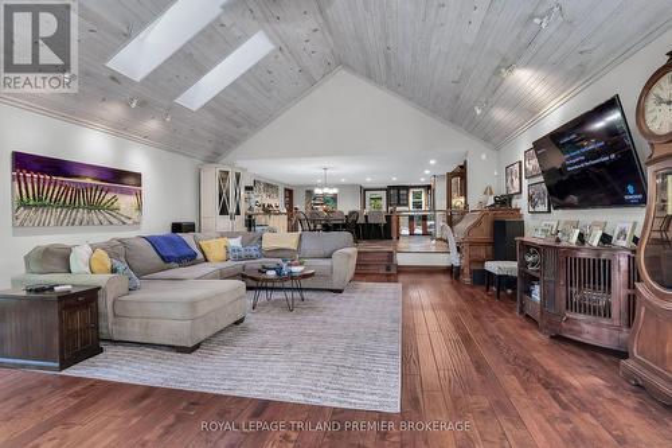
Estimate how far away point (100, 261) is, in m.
3.37
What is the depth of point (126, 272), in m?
3.39
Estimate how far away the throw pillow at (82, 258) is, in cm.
332.8
